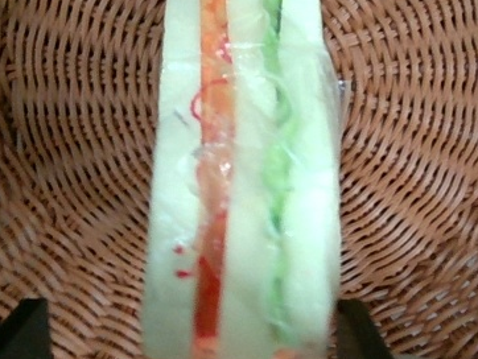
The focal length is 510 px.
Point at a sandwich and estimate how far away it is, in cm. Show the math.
Pixel: (242, 156)
Endpoints: (154, 152), (339, 166)
Size in the image = sqrt((339 - 154)^2 + (166 - 152)^2) = 186 px
Actual size: about 5.7 cm
Depth = focal length * actual size / size in the image = 510 * 5.7 / 186 = 15.6 cm
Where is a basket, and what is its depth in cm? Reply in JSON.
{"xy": [452, 91], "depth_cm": 21.7}
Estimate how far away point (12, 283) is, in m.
0.21
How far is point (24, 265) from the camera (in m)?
0.22
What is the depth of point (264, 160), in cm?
15.3
